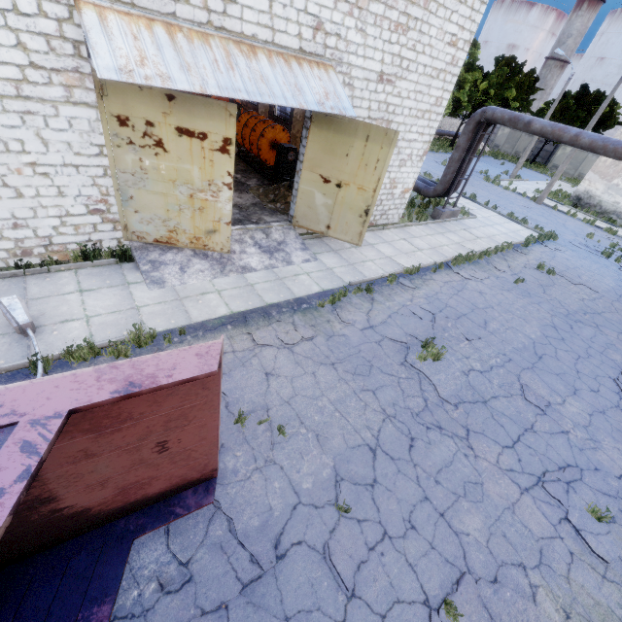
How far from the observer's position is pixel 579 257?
1725 cm

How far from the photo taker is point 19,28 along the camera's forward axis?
555cm

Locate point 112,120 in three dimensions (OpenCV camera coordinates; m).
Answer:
(-4.46, -4.29, 6.98)

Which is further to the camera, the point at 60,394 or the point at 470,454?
the point at 470,454

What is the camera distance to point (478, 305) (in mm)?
10867

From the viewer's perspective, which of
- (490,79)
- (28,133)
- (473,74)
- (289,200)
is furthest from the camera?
(490,79)

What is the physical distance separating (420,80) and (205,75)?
8.30 m

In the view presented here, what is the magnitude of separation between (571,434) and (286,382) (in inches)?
265

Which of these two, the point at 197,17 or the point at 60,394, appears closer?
the point at 60,394

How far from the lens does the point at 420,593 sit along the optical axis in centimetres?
438

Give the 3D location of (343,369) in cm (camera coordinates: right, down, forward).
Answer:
(76, 138, 729)

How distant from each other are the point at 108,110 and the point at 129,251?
3.40m

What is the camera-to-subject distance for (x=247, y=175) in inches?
598

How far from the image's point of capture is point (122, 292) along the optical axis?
777cm

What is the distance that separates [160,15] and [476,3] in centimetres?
1042

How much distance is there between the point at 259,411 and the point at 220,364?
3034mm

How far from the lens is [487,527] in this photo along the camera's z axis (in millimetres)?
5242

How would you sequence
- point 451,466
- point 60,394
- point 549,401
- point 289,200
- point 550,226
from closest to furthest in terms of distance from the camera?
point 60,394 < point 451,466 < point 549,401 < point 289,200 < point 550,226

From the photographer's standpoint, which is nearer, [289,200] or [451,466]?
[451,466]

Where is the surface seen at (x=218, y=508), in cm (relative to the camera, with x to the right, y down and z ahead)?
(-139, 296, 466)

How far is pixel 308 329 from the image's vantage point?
8039 millimetres

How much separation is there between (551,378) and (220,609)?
9.32m

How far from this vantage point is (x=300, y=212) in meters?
11.4
